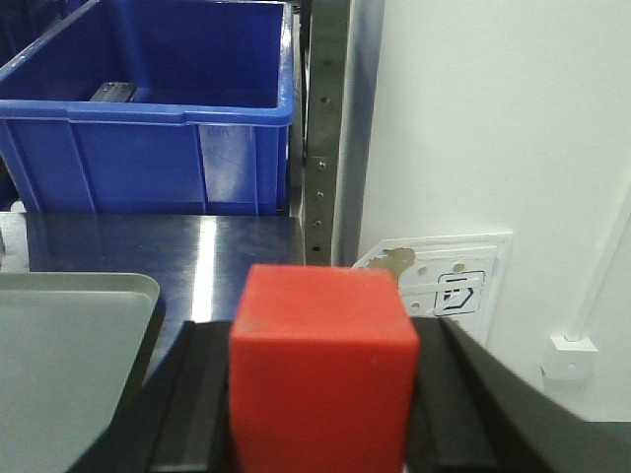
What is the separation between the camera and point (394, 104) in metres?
0.769

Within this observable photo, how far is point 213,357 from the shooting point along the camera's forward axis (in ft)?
0.330

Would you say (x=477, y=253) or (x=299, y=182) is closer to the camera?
(x=299, y=182)

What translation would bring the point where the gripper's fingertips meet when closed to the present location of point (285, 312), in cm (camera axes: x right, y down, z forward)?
(-0.6, -1.1, -2.2)

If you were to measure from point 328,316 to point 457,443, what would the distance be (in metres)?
0.032

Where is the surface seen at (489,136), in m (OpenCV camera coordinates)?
(0.282, -0.135, 0.799)

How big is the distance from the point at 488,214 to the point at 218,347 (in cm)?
83.9

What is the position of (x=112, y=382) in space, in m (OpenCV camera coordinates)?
(-0.151, 0.122, 0.368)

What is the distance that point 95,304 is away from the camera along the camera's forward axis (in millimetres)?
444

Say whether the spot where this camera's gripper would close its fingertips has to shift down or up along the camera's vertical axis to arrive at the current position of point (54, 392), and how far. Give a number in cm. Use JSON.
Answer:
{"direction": "down", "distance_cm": 9.6}

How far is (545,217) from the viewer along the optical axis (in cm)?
88.9

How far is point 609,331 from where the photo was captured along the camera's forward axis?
3.404ft

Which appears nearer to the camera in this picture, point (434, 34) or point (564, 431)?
point (564, 431)

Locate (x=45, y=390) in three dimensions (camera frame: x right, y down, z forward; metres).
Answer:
(-0.196, 0.125, 0.360)

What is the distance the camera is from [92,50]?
812 mm

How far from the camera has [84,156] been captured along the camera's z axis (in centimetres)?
56.4

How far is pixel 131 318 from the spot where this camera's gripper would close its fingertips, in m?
0.351

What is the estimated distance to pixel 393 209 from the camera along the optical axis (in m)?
0.853

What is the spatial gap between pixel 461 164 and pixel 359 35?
0.882ft

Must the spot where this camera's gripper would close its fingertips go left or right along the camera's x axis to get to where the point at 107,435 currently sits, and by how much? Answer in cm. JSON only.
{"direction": "left", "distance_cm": 3.3}

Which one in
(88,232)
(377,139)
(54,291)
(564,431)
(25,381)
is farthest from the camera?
(377,139)

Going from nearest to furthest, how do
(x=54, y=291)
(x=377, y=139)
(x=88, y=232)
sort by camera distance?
(x=54, y=291)
(x=88, y=232)
(x=377, y=139)

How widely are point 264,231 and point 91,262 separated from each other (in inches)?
7.34

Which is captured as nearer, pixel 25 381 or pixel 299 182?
pixel 25 381

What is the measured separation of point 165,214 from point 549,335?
84.4cm

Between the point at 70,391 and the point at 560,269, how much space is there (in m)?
0.881

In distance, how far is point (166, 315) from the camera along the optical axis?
442 mm
